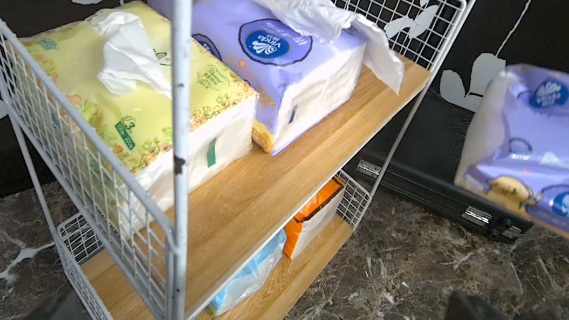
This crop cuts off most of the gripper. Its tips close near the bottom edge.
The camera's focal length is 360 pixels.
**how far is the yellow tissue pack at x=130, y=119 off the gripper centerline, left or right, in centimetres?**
About 6.8 cm left.

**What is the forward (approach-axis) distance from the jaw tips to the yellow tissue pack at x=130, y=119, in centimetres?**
9.4 cm more.

